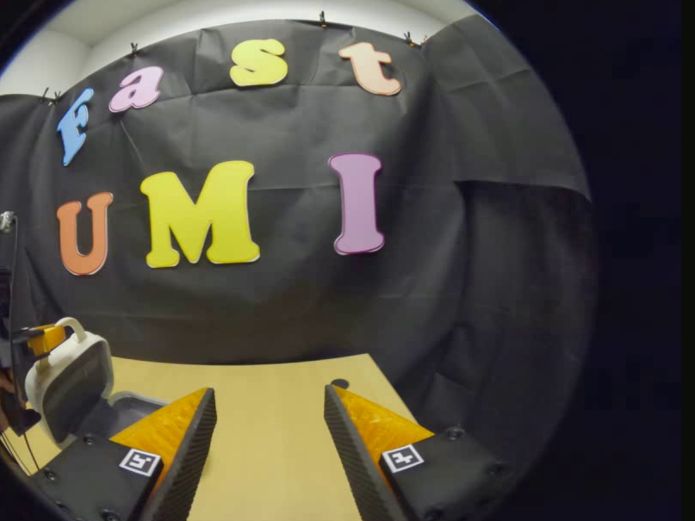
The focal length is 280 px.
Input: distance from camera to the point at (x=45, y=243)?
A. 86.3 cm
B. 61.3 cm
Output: B.
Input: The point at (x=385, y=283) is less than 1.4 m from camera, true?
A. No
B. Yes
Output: B.
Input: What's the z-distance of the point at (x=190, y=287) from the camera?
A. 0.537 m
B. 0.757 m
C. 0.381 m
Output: B.
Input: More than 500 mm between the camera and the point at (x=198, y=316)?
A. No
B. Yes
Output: B.
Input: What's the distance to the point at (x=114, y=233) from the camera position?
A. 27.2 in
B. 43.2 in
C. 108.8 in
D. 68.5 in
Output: A.
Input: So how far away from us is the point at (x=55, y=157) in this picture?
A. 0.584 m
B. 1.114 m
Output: A.
